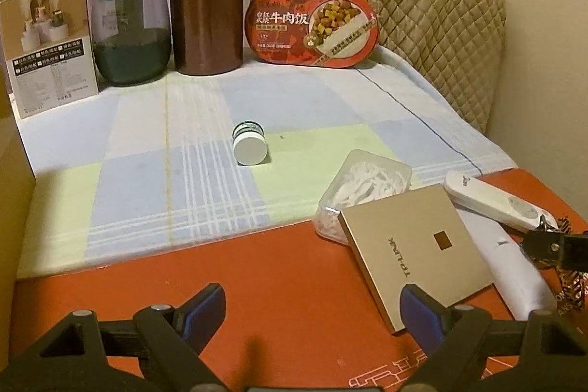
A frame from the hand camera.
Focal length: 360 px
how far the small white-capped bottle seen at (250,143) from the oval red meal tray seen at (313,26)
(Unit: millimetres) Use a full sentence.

Measured point to point, the small white-capped bottle seen at (250,143) and the oval red meal tray seen at (313,26) are 303 mm apart.

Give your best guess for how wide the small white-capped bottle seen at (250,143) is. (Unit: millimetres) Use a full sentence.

The physical width of the small white-capped bottle seen at (250,143) comes out to 31 mm.

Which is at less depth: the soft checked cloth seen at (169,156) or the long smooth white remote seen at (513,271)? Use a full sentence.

Between the soft checked cloth seen at (169,156) and the long smooth white remote seen at (513,271), the one more in the foreground is the long smooth white remote.

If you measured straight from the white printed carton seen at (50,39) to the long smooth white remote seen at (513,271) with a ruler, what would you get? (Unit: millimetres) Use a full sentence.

Taking depth into account, the white printed carton seen at (50,39) and the long smooth white remote seen at (513,271) are 580 mm apart.

